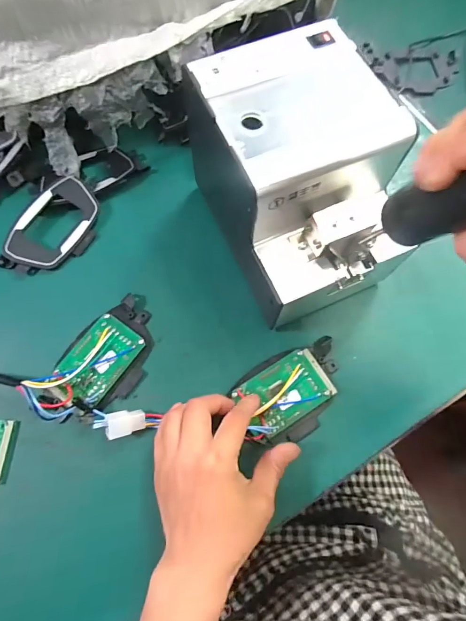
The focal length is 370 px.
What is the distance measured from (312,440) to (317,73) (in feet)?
0.937

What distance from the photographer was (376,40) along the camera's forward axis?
71.6 centimetres

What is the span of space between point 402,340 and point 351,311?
0.169 feet

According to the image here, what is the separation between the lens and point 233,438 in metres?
0.263

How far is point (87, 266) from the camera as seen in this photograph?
36.7 cm

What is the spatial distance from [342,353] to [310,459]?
96 mm

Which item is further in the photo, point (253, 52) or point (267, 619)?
point (267, 619)

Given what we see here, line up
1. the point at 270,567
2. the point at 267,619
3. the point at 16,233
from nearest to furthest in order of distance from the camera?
the point at 267,619 < the point at 16,233 < the point at 270,567

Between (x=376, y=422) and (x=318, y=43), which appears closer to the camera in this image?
(x=318, y=43)

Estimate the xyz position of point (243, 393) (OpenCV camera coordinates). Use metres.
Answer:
(0.009, 0.071, 0.318)

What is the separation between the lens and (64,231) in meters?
0.370

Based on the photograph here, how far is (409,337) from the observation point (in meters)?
0.329

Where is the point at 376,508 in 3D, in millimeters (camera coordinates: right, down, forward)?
(171, 236, 443)

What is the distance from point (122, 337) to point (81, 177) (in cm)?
17.7

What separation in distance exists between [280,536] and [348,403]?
22.6 centimetres

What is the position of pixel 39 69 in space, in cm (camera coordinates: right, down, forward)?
(-17.5, -21.8, 32.3)

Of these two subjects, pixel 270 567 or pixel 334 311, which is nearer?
pixel 334 311

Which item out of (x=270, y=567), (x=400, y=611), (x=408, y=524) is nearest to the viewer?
(x=400, y=611)

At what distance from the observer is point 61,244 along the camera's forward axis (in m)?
0.358

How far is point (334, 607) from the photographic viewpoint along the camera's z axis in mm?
285

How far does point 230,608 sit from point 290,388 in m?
0.231

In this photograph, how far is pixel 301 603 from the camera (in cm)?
30.5

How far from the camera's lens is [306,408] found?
31.8 cm
